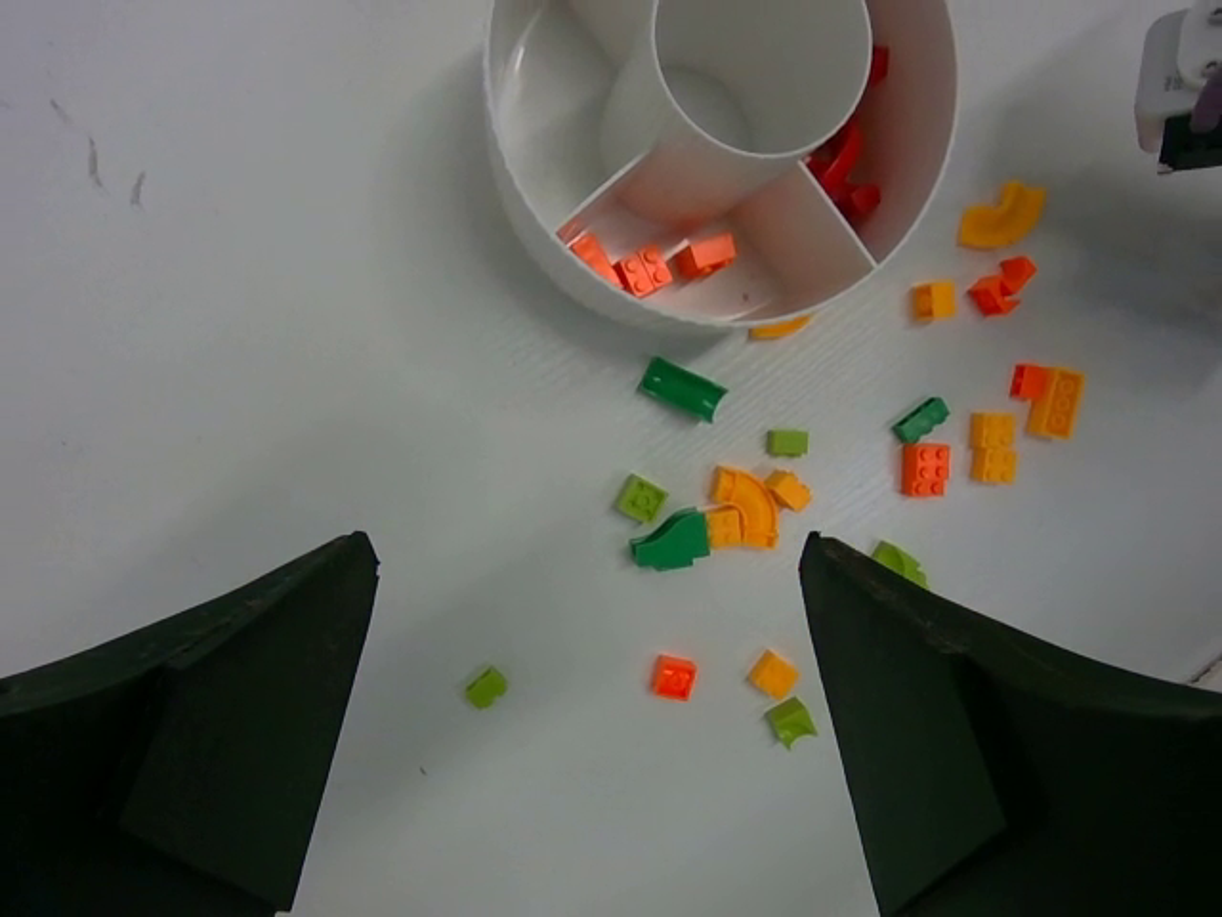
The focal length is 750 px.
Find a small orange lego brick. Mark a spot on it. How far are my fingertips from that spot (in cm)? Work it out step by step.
Where the fingertips would meet: pixel (584, 552), depth ~ 14.9 cm
Small orange lego brick: pixel (927, 459), depth ~ 33.6 cm
Forward = object depth - fingertip depth = 33.6 - 14.9 = 18.7 cm
Right of the fingertips ~ 14.6 cm
Down from the fingertips ~ -1.8 cm
Straight-line distance = sqrt(forward**2 + right**2 + down**2) = sqrt(18.7**2 + 14.6**2 + (-1.8)**2) = 23.8 cm
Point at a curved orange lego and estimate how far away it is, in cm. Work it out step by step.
Location: (990, 228)
Opposite edges: (962, 245), (1045, 190)
Size in the image = sqrt((1045 - 962)**2 + (245 - 190)**2) = 100 px
True size ~ 4.7 cm
Depth = focal length * true size / size in the image = 750 * 4.7 / 100 = 35.2 cm
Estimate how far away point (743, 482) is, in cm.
33.0
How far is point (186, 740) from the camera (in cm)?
8.6
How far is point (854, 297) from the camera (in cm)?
33.4
